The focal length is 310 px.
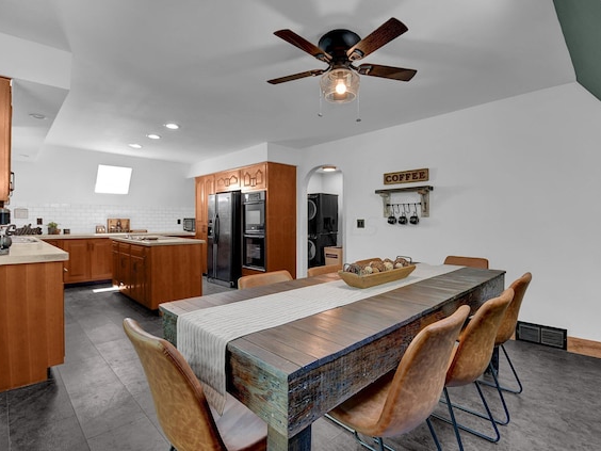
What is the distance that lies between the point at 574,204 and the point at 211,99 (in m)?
3.59

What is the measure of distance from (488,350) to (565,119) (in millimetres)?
2518

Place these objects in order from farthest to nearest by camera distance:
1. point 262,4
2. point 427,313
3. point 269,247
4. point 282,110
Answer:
point 269,247
point 282,110
point 262,4
point 427,313

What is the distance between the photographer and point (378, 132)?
4.09m

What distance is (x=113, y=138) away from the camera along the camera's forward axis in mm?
4729

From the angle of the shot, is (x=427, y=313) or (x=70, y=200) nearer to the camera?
(x=427, y=313)

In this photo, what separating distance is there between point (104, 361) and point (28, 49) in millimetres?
2416

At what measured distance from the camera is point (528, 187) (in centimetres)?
290

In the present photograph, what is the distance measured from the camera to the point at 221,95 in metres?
3.07

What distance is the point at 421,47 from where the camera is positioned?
85.1 inches

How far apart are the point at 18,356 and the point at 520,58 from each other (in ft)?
13.9

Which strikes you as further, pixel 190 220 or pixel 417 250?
pixel 190 220

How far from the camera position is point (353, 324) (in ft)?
3.73

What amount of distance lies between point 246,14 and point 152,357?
1.92 meters

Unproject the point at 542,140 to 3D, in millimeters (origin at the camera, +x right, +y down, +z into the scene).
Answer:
(2300, -807, 2822)

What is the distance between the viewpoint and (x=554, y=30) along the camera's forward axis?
1943mm

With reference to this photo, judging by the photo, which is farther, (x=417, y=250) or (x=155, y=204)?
(x=155, y=204)

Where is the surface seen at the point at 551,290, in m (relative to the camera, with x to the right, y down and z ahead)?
(2.35, 0.61, 2.78)

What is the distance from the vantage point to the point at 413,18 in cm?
186

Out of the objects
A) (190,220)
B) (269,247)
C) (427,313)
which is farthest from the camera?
(190,220)

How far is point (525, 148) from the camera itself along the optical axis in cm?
292

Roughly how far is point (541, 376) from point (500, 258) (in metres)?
1.17

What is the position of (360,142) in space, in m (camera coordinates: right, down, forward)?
(0.86, -1.18, 4.31)
